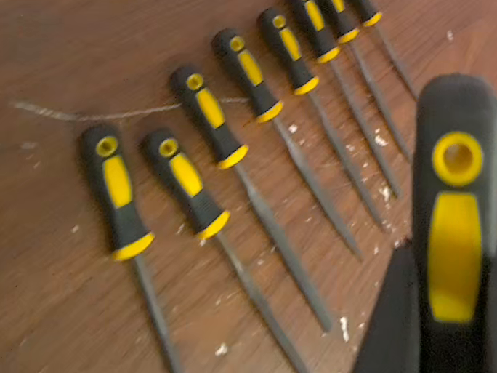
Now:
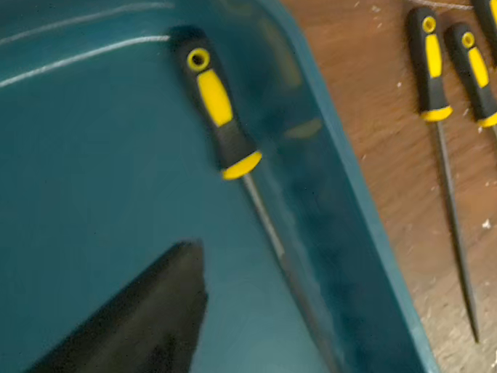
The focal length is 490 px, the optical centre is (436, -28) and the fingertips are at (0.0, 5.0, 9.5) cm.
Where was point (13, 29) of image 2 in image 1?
out of view
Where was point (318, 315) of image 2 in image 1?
out of view
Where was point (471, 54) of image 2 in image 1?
[174, 163]
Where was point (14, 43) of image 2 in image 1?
out of view
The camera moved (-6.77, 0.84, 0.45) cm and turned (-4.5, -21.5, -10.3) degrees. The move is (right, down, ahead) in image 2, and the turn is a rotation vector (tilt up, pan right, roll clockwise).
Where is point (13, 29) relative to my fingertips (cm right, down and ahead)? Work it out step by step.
Match in image 1: out of view, so can't triangulate
Depth: about 16.3 cm
Right of the camera: about -14.1 cm
Down from the camera: about 1.7 cm
Offset = (right, down, depth) - fingertips = (-14.1, 1.7, 16.3) - (0.0, 5.0, 9.5) = (-14.1, -3.3, 6.8) cm
Between the fingers? no
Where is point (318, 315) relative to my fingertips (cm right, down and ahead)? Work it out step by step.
Match in image 1: out of view, so can't triangulate
Depth: about 22.2 cm
Right of the camera: about -5.4 cm
Down from the camera: about 14.5 cm
Offset = (right, down, depth) - fingertips = (-5.4, 14.5, 22.2) - (0.0, 5.0, 9.5) = (-5.4, 9.5, 12.7) cm
Between the fingers? no
